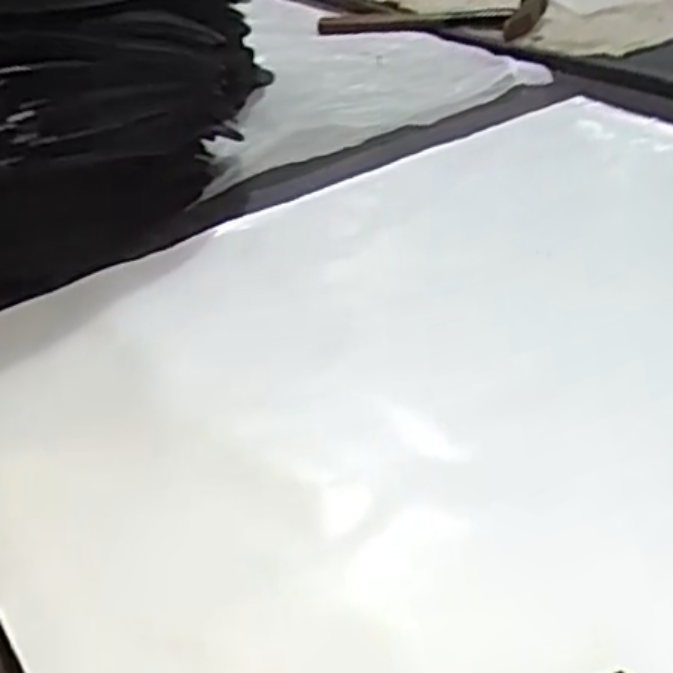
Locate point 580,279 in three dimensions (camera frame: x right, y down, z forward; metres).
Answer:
(0.136, -0.032, 0.467)

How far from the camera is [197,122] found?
0.489 metres

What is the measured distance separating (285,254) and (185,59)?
0.117 metres

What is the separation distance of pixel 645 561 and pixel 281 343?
0.666 feet

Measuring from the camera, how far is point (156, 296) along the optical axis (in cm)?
45.4

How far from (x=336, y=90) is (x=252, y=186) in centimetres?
17.9

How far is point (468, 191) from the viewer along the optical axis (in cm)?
51.1

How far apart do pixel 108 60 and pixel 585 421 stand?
0.300 metres

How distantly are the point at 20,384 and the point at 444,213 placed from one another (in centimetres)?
25.1

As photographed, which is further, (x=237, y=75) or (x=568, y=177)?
(x=237, y=75)

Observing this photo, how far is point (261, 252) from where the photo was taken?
475 millimetres

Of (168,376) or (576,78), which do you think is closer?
(168,376)

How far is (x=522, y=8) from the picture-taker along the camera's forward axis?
73.2cm

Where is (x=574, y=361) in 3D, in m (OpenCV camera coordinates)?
(0.121, 0.013, 0.424)

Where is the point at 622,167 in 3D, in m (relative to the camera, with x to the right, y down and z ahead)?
(0.175, -0.103, 0.509)

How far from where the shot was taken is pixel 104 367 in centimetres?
41.2

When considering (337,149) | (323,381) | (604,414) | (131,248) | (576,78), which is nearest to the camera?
(323,381)

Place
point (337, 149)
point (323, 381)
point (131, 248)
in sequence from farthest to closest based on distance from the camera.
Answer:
point (337, 149)
point (131, 248)
point (323, 381)

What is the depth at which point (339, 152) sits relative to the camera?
55.7 cm

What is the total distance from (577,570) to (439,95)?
36.9 centimetres

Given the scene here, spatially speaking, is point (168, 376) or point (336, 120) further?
point (336, 120)

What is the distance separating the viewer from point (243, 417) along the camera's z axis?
1.258ft

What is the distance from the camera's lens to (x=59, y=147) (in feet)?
1.471
